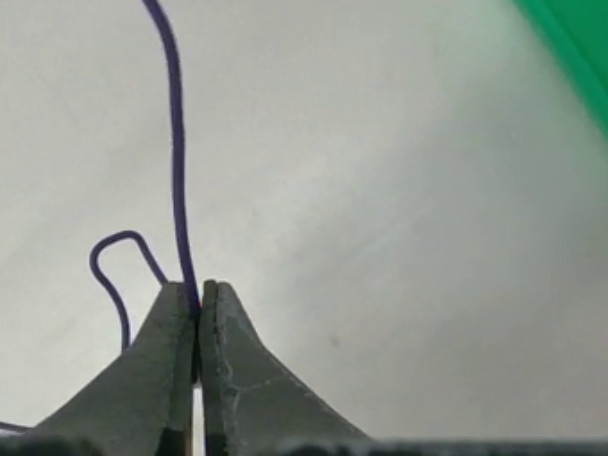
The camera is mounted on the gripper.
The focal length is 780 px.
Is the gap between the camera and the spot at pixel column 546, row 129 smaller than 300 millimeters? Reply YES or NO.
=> YES
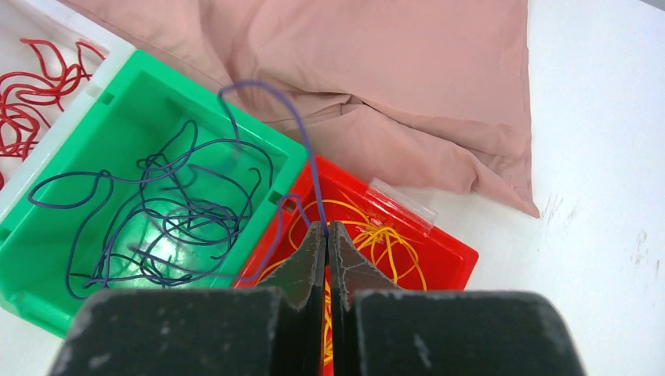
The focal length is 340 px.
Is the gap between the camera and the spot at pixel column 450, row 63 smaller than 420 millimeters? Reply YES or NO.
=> YES
